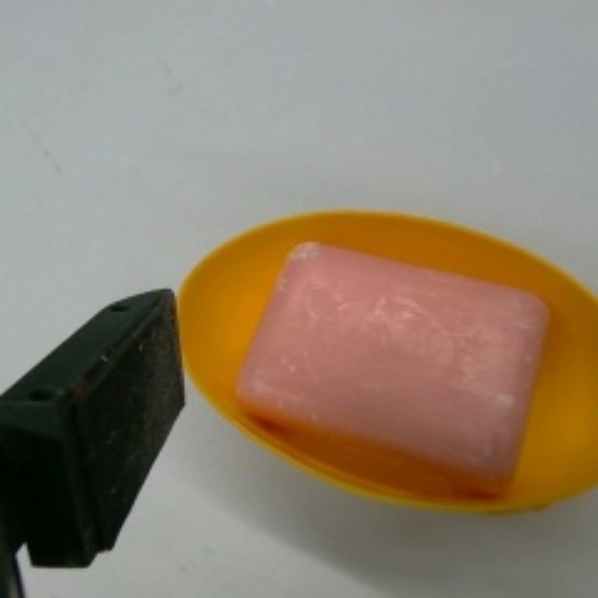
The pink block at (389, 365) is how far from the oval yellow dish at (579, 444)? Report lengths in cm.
5.1 cm
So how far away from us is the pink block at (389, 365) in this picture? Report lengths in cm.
14.0 cm
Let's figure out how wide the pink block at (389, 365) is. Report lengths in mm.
50 mm
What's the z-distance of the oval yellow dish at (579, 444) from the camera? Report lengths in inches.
5.3 in
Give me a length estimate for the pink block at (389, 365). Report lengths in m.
0.073 m
